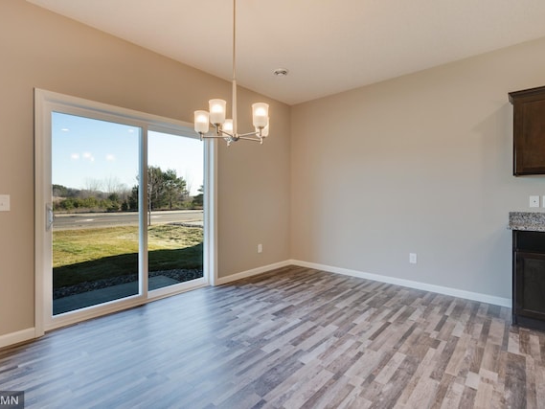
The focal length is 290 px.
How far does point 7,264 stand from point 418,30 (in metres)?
4.34

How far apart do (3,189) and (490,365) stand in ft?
13.3

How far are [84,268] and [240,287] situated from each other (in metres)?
1.85

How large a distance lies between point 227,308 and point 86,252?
1577mm

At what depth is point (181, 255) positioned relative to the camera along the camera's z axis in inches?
148

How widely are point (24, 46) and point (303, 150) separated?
3.80 metres

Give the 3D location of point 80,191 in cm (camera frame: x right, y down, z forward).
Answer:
(-192, -13, 281)

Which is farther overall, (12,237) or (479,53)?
(479,53)

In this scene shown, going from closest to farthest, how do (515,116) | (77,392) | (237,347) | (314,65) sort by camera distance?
(77,392) → (237,347) → (515,116) → (314,65)

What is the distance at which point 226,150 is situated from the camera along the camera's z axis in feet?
13.3

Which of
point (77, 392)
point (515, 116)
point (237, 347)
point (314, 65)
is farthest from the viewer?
point (314, 65)

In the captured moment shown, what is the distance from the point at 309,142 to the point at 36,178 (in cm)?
380

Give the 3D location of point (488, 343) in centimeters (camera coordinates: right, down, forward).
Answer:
(181, 117, 247)

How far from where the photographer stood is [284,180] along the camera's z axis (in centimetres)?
511

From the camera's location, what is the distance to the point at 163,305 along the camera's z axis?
3.22 m

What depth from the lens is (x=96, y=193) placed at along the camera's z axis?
2913 millimetres

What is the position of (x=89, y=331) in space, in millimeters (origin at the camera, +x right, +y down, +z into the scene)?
(-1669, 1162, 2559)

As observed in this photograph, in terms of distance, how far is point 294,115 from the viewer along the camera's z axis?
5.17 m

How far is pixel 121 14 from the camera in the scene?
2.60 metres

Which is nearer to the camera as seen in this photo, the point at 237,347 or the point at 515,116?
the point at 237,347

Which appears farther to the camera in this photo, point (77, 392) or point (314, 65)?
point (314, 65)

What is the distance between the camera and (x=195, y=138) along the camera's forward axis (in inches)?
150

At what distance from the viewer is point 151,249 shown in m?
3.38
